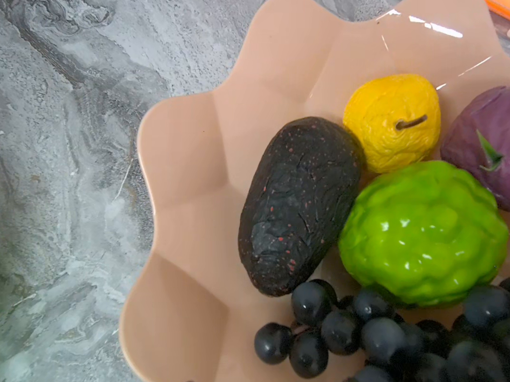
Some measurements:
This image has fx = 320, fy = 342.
Any idea how wide the avocado located at (299, 206) is? Round it.
Answer:
0.05 m
The avocado located at (299, 206) — real length? Round it.
Answer:
0.09 m
Looking at this photo, what's the depth of the yellow ball located at (390, 122)? Round it.
Answer:
0.16 m
